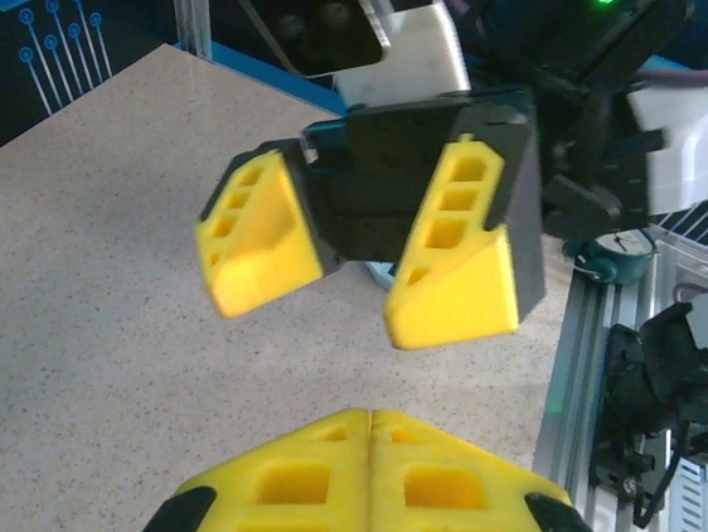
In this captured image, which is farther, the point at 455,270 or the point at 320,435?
the point at 455,270

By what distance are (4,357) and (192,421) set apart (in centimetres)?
18.3

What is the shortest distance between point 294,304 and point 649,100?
0.39 metres

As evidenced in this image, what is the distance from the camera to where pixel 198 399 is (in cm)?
45.8

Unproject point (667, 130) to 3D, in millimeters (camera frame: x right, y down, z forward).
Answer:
(149, -64, 228)

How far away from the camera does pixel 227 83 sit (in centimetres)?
74.3

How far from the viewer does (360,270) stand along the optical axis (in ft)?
1.89

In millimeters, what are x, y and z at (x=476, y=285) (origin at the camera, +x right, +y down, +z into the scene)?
(31, 5, 125)

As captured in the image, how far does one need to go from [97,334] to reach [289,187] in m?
0.38

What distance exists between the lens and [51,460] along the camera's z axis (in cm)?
40.8

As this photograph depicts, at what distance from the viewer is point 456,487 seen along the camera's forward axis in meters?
0.07

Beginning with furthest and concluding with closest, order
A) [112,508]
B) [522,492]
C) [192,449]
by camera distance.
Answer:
1. [192,449]
2. [112,508]
3. [522,492]

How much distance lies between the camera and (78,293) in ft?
1.64

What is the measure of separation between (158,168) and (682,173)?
22.25 inches

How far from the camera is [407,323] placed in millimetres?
125

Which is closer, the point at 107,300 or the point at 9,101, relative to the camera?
the point at 107,300

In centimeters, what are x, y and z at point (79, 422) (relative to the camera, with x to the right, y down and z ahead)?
(-23.8, 13.6, 42.9)

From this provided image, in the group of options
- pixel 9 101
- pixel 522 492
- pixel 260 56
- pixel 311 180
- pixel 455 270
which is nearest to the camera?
pixel 522 492

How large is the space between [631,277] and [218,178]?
539mm

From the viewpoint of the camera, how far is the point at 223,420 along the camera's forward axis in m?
0.45

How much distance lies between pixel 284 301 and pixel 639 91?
39.2 cm

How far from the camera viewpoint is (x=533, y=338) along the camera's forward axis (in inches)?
21.95

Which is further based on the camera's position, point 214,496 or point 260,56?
point 260,56
